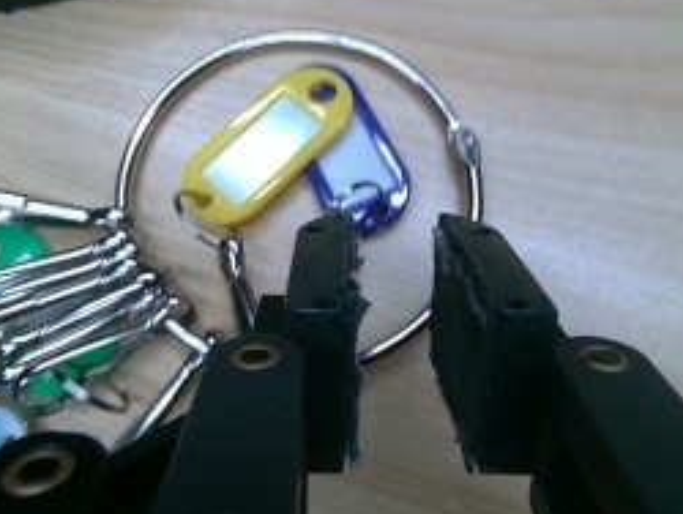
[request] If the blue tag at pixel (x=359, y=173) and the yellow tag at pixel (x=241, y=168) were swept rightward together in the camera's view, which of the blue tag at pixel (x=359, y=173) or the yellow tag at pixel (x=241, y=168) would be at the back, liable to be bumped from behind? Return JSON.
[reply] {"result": "the yellow tag"}
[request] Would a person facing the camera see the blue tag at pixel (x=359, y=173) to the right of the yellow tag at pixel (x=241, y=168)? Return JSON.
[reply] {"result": "no"}
